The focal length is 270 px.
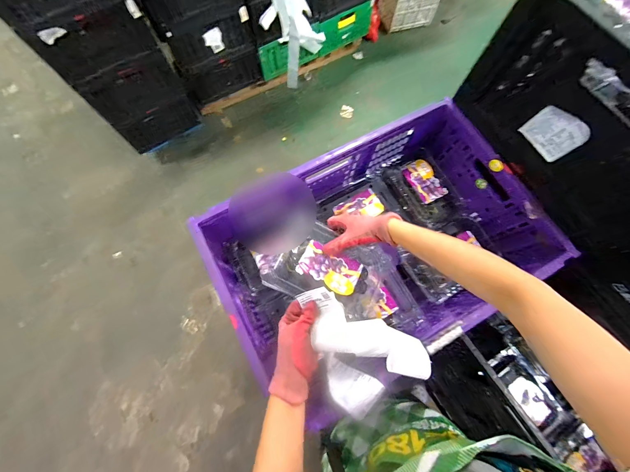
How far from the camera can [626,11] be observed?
36.5 centimetres

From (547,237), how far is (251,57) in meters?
1.641

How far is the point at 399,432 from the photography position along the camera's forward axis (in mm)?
485

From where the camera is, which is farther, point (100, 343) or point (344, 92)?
point (344, 92)

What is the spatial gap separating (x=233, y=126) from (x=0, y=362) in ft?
5.913

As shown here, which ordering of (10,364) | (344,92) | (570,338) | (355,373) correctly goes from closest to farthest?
(570,338), (355,373), (10,364), (344,92)

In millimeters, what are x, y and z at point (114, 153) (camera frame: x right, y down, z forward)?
(-1202, -497, 1589)

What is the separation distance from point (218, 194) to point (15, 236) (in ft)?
3.489

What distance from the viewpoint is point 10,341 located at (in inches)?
55.43

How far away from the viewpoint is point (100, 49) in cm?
103.7

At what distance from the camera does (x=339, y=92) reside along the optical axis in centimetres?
202.3

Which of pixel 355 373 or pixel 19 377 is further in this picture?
pixel 19 377

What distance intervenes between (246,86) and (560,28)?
5.295 feet

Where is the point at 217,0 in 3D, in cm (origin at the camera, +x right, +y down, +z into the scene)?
(-43.7, -105.5, 118.5)

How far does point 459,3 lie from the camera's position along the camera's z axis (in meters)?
1.848

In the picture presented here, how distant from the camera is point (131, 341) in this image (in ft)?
5.400

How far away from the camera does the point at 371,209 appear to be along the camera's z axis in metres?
0.609

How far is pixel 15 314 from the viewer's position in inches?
55.65

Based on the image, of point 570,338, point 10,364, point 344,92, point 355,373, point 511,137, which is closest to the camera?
point 570,338

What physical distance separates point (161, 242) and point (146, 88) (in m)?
0.906

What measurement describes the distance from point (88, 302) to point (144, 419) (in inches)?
29.36

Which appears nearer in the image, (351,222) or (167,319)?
(351,222)

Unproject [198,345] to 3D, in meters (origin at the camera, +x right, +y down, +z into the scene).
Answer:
(-0.603, 0.565, 1.366)
